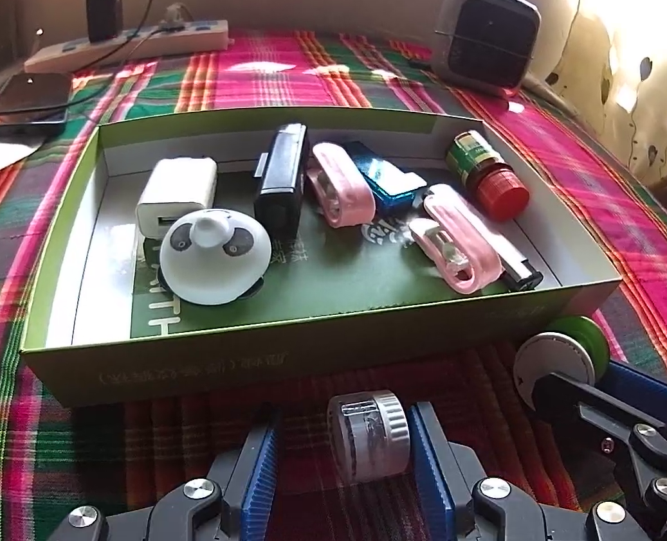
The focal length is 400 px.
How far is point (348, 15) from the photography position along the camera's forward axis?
1.703ft

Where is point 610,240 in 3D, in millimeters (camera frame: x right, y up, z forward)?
(206, 28, 245)

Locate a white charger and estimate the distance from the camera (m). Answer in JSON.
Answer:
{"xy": [177, 189], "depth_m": 0.166}

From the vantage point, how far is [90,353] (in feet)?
0.30

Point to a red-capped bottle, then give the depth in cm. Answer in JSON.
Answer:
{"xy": [485, 173], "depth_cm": 21.2}

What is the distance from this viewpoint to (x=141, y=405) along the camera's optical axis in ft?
0.39

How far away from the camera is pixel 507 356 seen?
0.16m

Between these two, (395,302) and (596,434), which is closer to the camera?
(596,434)

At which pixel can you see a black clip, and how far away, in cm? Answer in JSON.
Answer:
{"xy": [283, 173], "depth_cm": 17.4}

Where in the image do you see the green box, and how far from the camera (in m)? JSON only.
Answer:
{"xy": [280, 363], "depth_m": 0.121}

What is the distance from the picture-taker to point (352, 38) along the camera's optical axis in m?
0.51

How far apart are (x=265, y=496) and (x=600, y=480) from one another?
136 mm

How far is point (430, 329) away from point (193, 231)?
0.10 meters

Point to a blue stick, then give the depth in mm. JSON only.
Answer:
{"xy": [386, 183], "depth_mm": 201}

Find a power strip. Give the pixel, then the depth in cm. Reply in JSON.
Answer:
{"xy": [132, 51], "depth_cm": 36.0}

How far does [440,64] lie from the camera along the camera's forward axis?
40.9 centimetres

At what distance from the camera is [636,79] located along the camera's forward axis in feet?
1.48

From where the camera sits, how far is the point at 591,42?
49.9 centimetres

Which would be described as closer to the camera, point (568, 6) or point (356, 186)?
point (356, 186)

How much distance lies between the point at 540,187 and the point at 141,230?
0.693 feet

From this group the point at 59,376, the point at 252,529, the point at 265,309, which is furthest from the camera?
the point at 265,309

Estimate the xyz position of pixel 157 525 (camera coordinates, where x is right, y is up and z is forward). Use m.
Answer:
(-0.036, -0.049, 0.061)

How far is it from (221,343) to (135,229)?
0.338ft
